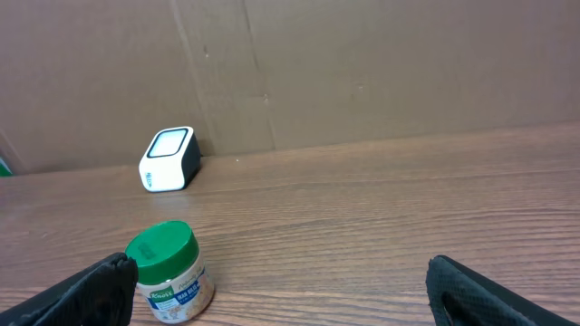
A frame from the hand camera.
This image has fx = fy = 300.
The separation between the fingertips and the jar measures 22 centimeters.
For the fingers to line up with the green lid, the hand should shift 12 centimeters left.
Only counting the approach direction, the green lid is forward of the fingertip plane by 15 centimeters.
